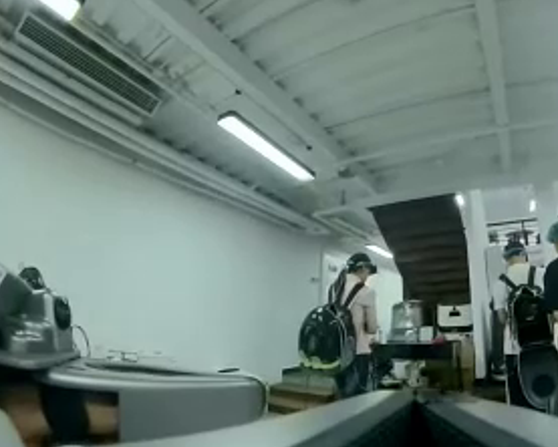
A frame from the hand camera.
- Is the spot at (363, 137) more distant from the camera than 5 metres?
- no
- Which is the more faraway one, the spot at (222, 296) or the spot at (168, 339)?
- I'd go with the spot at (222, 296).
- What's the distance between the spot at (222, 296) and the spot at (363, 137)? A rough figure will do.
- Close to 2.5 metres.
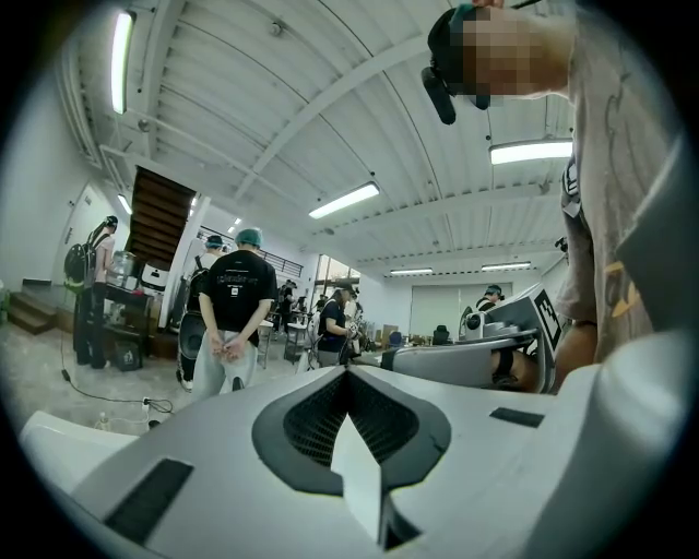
- Is the spot at (394, 209) more distant from the camera than 1 metre?
- yes
- Which is the more faraway one, the spot at (429, 289) or the spot at (422, 207)?
- I'd go with the spot at (429, 289).
- What's the distance between the spot at (268, 188) and the spot at (422, 207)? A rough figure will do.
- Close to 2.4 metres.
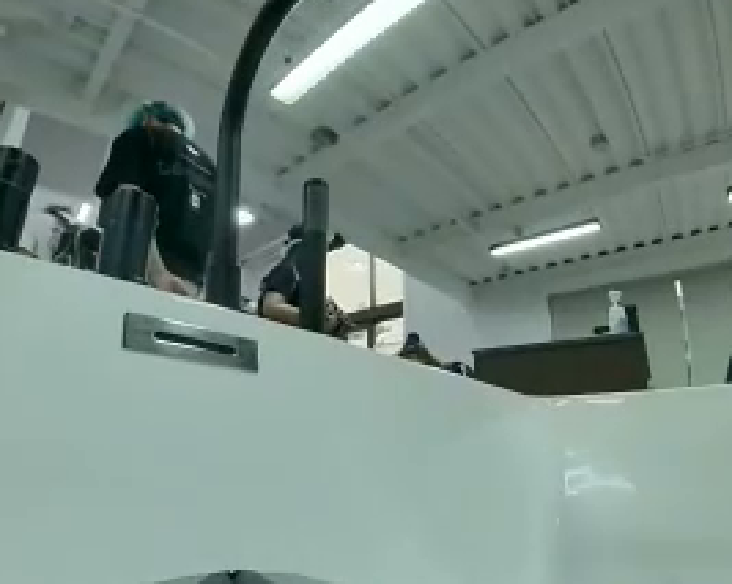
- Is the spot at (256, 135) more distant from the camera than 7 metres?
- no
- Which is the more faraway one, the spot at (127, 47) or the spot at (533, 119)?
- I'd go with the spot at (533, 119).
- What's the distance between the spot at (459, 152) and the spot at (256, 135)? A rough figure will do.
- Close to 1.7 metres.
